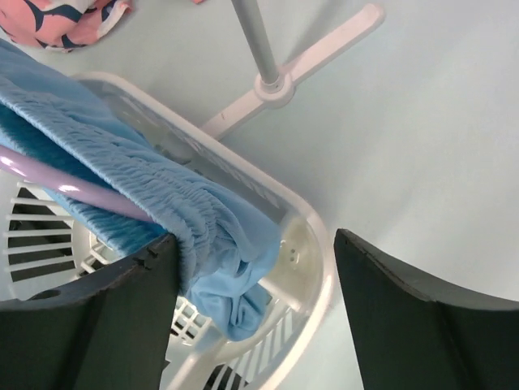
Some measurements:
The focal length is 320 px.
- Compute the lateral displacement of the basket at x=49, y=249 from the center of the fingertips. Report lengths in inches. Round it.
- It comes to 12 inches left.
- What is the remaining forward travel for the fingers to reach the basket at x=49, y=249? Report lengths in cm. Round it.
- Around 15 centimetres forward.
